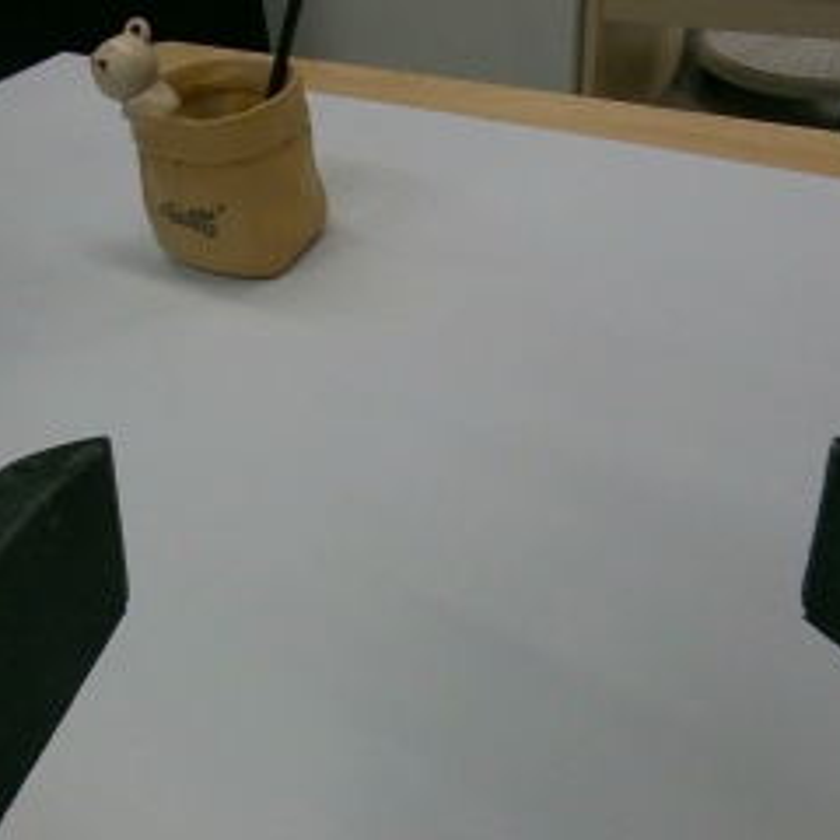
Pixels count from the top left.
Question: As a diptych made by cutting this image in two, which panel omits the tan cup, right or left?
Answer: right

Question: If the camera turned away from the tan cup by mistake, from which edge of the view would the tan cup leave, right or left?
Answer: left

